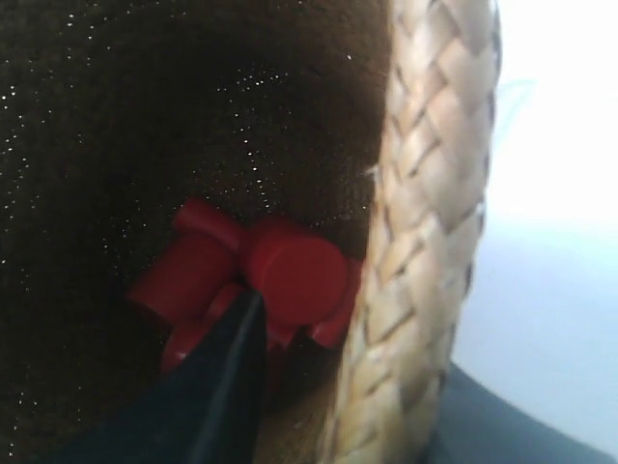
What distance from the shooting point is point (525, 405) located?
293mm

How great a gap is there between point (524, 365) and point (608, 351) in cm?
5.0

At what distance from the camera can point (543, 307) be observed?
1.022ft

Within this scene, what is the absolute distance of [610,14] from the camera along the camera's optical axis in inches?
15.52

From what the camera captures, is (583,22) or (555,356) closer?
(555,356)

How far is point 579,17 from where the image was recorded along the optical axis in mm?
398

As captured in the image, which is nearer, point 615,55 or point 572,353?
point 572,353

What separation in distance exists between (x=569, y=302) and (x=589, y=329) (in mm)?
19

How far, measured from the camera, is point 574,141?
354 mm

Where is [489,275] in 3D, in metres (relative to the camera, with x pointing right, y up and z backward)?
(0.123, -0.044, -0.325)

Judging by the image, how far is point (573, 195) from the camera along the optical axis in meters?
0.34

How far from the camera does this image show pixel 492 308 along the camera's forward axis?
1.039 feet

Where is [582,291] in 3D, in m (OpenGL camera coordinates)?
(0.178, -0.052, -0.311)

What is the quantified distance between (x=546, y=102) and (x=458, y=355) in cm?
20.5

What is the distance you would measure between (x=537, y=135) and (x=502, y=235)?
0.09 meters

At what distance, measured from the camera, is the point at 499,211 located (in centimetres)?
34.2

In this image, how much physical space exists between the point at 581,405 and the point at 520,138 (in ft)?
0.61

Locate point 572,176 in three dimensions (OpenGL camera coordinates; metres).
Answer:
(0.188, 0.025, -0.343)

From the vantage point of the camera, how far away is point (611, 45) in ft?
1.25

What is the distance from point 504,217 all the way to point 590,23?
7.53 inches
